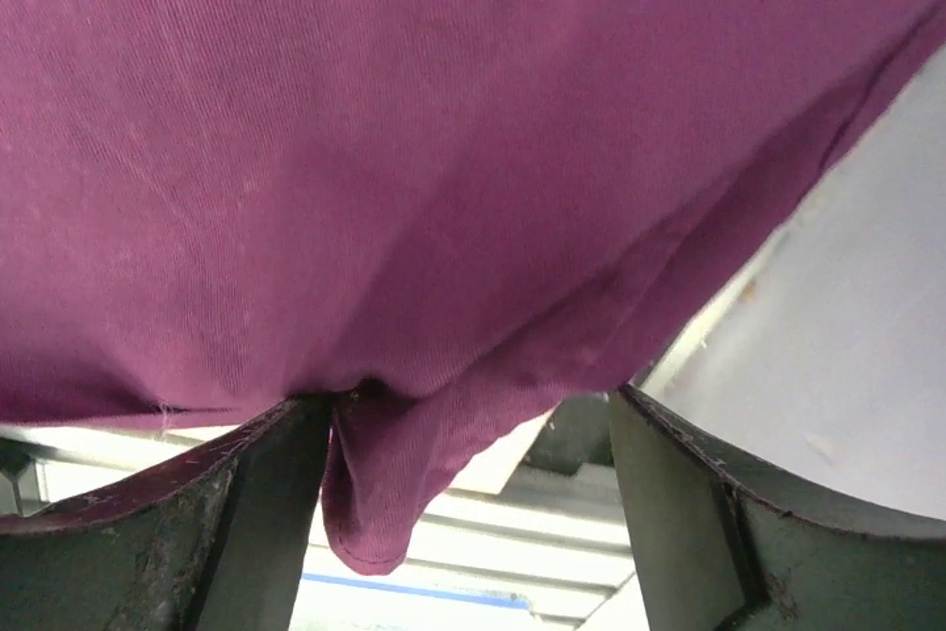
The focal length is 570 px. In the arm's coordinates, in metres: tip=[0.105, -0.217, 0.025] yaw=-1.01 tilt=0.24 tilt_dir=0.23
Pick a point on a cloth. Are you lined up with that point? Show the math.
Cloth: at (411, 204)
Where the gripper would land: (463, 400)
Gap right in the image ≈ -0.010 m
Gap up in the image ≈ 0.050 m
Image right, in the arm's axes = (cos(yaw), sin(yaw)) = (cos(-1.01), sin(-1.01)) = (0.532, -0.847)
Image up, in the arm's axes = (-sin(yaw), cos(yaw)) = (0.847, 0.532)
Move = gap right · image right + gap up · image up = -0.010 · (0.532, -0.847) + 0.050 · (0.847, 0.532) = (0.037, 0.035) m
New position = tip + move = (0.105, -0.217) + (0.037, 0.035) = (0.142, -0.182) m
Length of the move = √(0.037² + 0.035²) = 0.051 m
Lined up (within 0.02 m)? 0.051 ≥ 0.02, so no
